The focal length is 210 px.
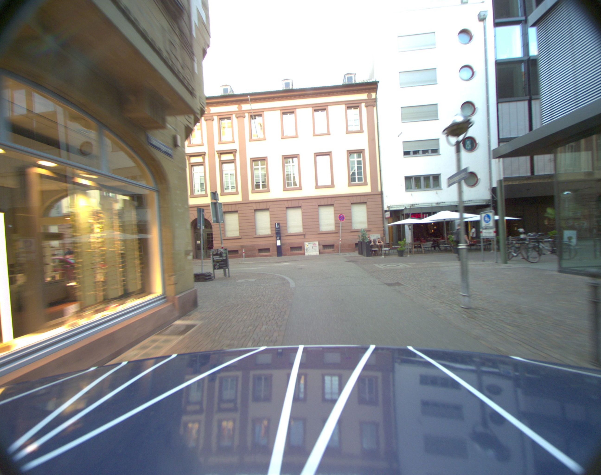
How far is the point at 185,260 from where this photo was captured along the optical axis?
15.1 ft

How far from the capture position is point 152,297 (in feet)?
13.5

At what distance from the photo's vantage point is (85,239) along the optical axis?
10.1 ft

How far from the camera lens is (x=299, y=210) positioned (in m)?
17.9

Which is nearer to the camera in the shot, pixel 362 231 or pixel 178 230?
pixel 178 230

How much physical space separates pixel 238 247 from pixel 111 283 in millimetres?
14767

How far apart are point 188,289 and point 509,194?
71.4 feet

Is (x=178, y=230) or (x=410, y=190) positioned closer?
(x=178, y=230)

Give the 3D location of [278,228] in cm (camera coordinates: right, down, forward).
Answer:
(-195, -97, 1750)

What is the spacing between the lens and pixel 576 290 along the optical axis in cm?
506

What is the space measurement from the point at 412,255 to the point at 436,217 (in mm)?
3201

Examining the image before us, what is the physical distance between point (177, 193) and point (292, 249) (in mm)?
13627

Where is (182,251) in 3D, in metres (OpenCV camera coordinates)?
(-2.56, 0.26, 4.53)

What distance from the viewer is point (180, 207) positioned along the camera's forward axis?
4.54 metres

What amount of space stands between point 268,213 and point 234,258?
15.8 feet

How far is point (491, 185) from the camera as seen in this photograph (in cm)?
1684

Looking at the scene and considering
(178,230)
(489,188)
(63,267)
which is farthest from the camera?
(489,188)

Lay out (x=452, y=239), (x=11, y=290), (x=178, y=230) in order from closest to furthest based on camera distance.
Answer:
(x=11, y=290)
(x=178, y=230)
(x=452, y=239)

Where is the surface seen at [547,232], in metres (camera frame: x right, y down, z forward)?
(19.47, -0.56, 16.70)

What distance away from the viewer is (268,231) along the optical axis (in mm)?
18043

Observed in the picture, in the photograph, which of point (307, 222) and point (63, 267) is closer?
point (63, 267)

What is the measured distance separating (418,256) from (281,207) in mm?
10803

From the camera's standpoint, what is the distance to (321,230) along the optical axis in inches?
703
